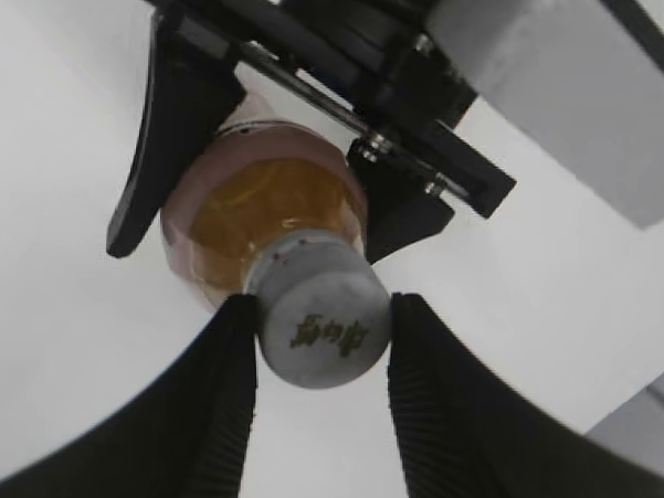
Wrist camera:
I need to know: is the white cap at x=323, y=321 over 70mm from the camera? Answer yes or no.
yes
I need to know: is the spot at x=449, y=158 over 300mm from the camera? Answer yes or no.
no
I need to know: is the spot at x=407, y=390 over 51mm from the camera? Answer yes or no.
yes
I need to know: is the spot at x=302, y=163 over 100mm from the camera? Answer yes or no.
yes
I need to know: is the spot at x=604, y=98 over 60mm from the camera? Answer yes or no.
yes
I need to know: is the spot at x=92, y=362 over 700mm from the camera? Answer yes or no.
no
